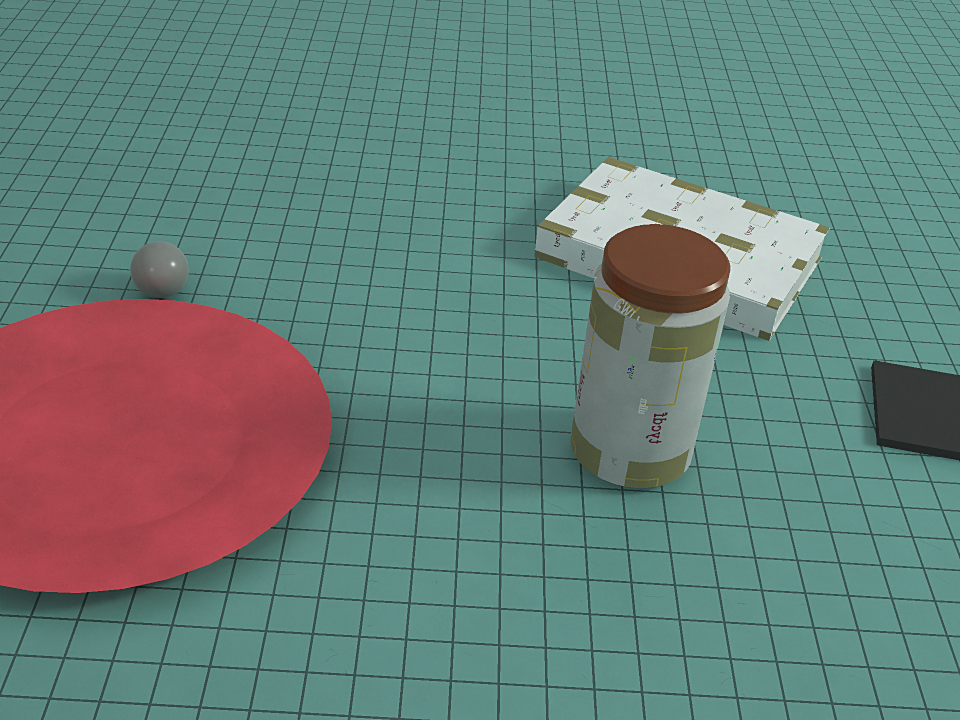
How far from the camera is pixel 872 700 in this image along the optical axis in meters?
0.63

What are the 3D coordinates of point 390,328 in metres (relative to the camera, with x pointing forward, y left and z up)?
(0.848, 0.063, 0.022)

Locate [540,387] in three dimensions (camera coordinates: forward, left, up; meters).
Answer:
(0.808, -0.040, -0.018)

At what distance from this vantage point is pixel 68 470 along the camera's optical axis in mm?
713

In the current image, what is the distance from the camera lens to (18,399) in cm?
75.9

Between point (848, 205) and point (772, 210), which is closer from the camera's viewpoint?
point (772, 210)

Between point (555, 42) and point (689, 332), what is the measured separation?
2.178 ft

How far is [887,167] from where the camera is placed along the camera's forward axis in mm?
1081

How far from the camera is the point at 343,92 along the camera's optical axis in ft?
3.69

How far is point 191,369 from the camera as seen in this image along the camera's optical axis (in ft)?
2.60

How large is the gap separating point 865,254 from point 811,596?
0.38m

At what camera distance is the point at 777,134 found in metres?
1.12

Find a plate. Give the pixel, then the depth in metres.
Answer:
(147, 441), 0.737 metres

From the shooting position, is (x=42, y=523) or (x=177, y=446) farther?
(x=177, y=446)

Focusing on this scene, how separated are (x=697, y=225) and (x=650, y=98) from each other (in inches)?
10.73

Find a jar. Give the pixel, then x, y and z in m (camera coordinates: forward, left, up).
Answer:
[649,354], at (0.668, -0.093, 0.003)

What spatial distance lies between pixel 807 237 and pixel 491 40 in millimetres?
457

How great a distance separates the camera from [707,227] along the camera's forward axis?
92.7cm

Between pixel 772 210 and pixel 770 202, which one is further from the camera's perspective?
pixel 770 202
